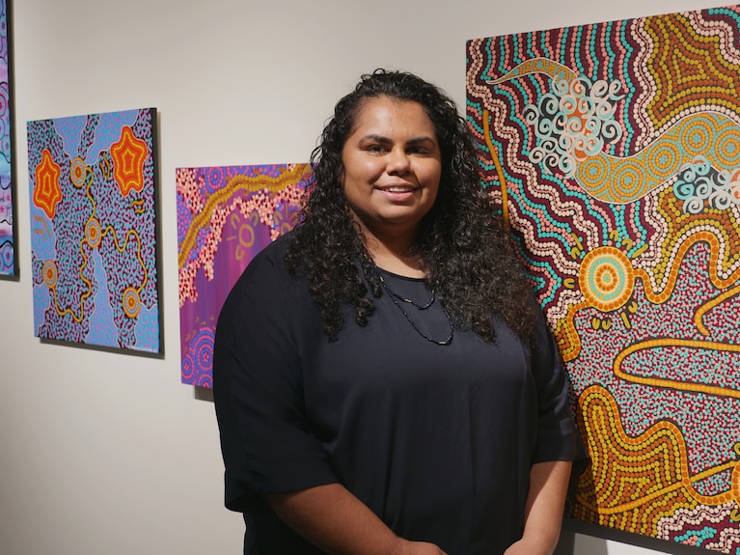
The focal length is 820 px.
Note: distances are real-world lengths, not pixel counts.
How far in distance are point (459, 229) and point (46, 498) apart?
5.91 feet

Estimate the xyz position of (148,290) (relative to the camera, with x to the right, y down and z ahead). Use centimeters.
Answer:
(-61, 3, 225)

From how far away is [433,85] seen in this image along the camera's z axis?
162 cm

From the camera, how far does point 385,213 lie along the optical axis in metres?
1.50

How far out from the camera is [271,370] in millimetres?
1423

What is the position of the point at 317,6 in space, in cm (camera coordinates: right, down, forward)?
(-12, -63, 189)

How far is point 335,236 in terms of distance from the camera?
1.53 m

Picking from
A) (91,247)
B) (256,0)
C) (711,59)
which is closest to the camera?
(711,59)

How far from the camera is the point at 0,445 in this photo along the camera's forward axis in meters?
2.77

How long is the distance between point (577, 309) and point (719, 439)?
0.35 m

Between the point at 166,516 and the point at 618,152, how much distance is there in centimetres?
161

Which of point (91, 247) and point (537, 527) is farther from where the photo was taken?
point (91, 247)

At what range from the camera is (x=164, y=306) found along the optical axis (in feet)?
7.41

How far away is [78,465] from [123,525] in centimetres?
25

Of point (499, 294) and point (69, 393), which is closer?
point (499, 294)

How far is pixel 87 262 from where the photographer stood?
7.80 feet

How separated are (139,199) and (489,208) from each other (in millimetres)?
1051

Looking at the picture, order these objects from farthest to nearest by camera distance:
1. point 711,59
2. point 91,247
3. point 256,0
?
1. point 91,247
2. point 256,0
3. point 711,59

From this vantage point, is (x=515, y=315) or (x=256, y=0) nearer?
(x=515, y=315)

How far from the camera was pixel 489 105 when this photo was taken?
5.42ft

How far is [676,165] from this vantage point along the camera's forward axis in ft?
4.79

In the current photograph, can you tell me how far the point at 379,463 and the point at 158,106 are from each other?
124 cm

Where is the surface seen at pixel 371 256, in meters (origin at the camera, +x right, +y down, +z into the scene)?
(0.00, -0.04, 1.56)
